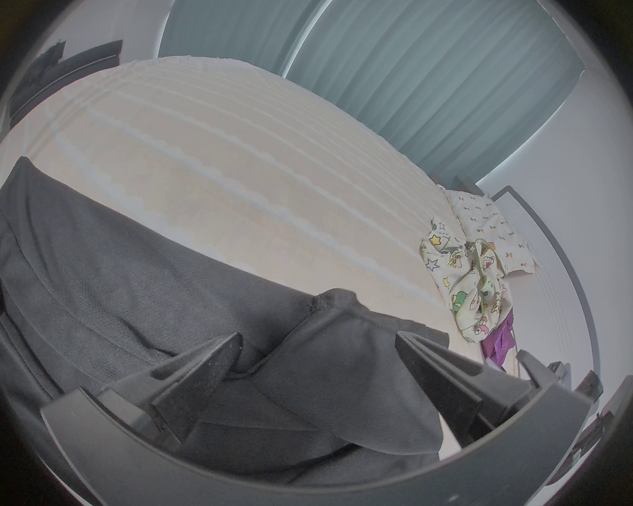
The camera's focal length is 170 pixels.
whats closer to the camera the spot at (462, 272) or the spot at (234, 154)
Going with the spot at (234, 154).
I need the depth offset of the spot at (241, 159) relative to the spot at (163, 294), please. Roughly is fine.
Around 4 inches, I think.
how far is it the spot at (462, 272) to the spot at (430, 159)
Roughly is fine.
The distance is about 55 inches.
Which is nearer to the camera, would you say: the spot at (430, 159) or the spot at (189, 140)?
The spot at (189, 140) is nearer the lens.
How far does the spot at (189, 140) sit from the spot at (449, 213)? Roughly is fine.
About 39 inches, straight-line.
What's the distance from my viewpoint to the spot at (449, 213)? Roughly is fine.
Looks like 28 inches.
What distance is there between the spot at (163, 294) and the spot at (241, 159)? Roughly is fine.
About 7 inches apart.
